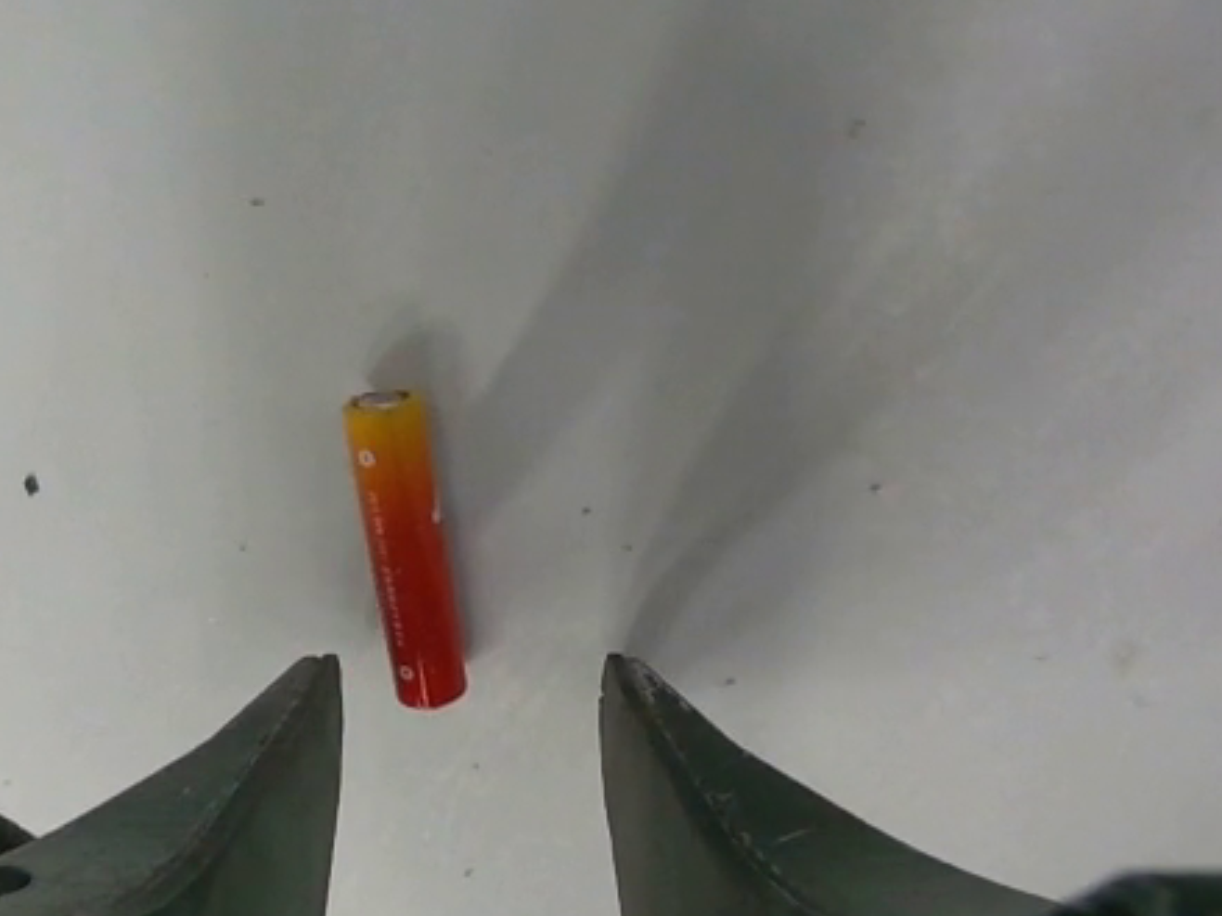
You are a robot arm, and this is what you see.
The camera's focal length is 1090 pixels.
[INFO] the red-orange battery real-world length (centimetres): 4.4
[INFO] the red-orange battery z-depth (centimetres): 13.4
